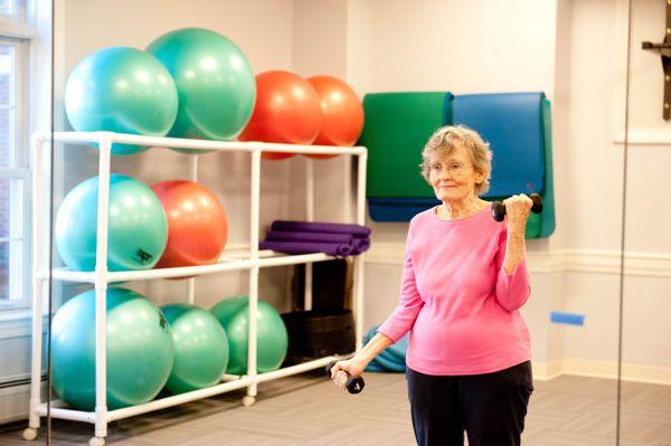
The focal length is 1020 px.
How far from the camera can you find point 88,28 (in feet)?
13.6

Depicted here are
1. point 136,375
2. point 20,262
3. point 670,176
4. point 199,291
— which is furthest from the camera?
point 199,291

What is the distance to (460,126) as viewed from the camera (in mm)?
2299

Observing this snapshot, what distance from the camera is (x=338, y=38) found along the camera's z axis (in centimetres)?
519

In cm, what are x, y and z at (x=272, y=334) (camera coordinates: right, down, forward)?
(-28, 50, 453)

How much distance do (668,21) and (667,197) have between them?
490mm

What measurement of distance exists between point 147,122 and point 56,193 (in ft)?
1.44

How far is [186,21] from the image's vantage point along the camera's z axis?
4711 millimetres

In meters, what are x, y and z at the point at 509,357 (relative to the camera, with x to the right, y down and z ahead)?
(0.37, 0.29, 2.17)

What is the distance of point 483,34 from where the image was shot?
4.77 metres

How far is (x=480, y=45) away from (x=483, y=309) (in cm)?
283

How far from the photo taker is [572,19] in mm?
4543

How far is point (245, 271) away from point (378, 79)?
115cm

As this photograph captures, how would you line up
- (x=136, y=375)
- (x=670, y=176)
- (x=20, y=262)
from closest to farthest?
(x=20, y=262) → (x=670, y=176) → (x=136, y=375)

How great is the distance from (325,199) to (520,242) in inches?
123

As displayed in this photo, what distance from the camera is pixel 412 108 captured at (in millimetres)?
4953

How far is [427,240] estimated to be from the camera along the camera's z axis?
2.25 meters

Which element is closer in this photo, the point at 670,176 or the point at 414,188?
the point at 670,176

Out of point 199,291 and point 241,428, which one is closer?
point 241,428

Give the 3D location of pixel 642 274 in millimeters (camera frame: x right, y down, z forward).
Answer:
(858, 144, 2848)

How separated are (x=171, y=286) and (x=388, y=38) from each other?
1578 mm

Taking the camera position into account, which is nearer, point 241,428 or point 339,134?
point 241,428

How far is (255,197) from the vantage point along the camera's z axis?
14.6ft
